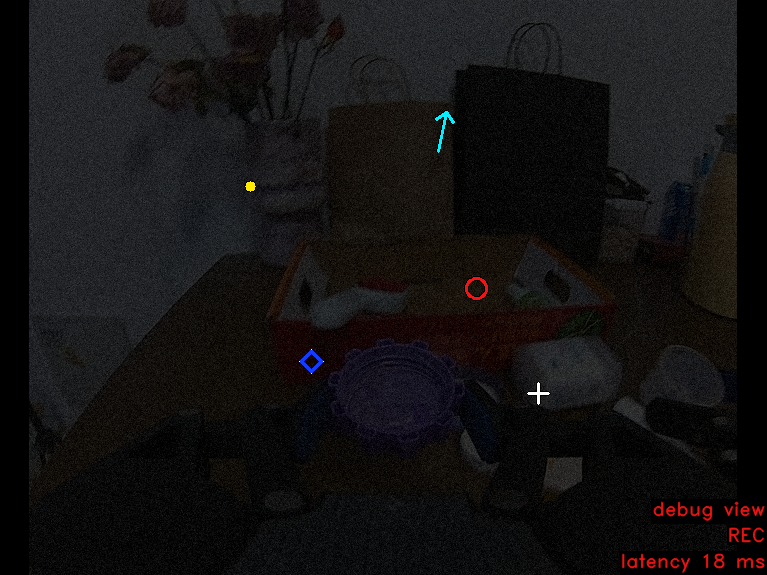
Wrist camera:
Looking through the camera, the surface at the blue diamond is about 33 cm away.
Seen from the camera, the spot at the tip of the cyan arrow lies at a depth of 58 cm.
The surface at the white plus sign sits 28 cm from the camera.
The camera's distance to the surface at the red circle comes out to 53 cm.
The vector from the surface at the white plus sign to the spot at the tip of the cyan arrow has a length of 48 cm.
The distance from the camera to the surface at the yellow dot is 57 cm.
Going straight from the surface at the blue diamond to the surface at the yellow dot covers 36 cm.
